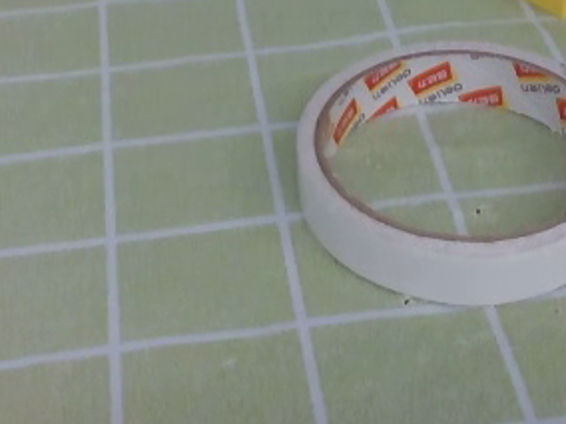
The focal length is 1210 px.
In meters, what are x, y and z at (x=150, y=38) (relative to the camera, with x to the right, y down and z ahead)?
(-0.049, -0.064, 0.442)

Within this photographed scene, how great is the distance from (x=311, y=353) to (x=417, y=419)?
1.36 inches

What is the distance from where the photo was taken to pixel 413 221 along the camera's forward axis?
0.362m

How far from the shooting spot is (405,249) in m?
0.331

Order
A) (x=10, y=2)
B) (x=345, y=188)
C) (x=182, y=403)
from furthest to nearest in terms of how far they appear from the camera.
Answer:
(x=10, y=2)
(x=345, y=188)
(x=182, y=403)

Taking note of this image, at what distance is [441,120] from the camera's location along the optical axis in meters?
0.398

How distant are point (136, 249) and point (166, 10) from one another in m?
0.130

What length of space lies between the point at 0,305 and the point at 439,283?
0.123m

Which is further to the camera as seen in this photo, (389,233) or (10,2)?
(10,2)

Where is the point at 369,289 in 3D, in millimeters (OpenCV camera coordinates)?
(24, 22, 342)

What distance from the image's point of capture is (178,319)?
337 millimetres

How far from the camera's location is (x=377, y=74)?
1.283ft

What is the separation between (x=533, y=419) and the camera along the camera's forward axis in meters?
0.307

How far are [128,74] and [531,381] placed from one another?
0.185 meters

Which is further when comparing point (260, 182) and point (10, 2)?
point (10, 2)

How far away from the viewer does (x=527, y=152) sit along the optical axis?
1.262 ft

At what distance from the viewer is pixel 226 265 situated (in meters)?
0.352

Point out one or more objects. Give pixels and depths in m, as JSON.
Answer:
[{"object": "white tape roll", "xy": [465, 170], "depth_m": 0.379}]
